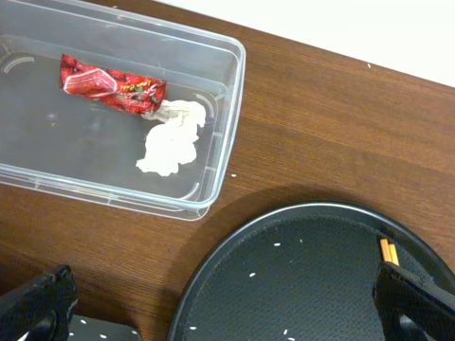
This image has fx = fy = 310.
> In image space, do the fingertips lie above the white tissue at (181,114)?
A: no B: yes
A
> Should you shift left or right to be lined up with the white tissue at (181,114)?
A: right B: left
B
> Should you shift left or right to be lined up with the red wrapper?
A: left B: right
A
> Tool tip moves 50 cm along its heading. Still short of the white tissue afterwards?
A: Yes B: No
B
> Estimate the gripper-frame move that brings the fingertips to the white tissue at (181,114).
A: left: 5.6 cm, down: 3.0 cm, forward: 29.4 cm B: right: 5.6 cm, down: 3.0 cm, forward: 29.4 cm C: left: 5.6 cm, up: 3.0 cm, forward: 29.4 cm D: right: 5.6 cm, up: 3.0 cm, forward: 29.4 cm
A
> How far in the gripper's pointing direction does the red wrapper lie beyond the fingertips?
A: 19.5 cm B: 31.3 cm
B
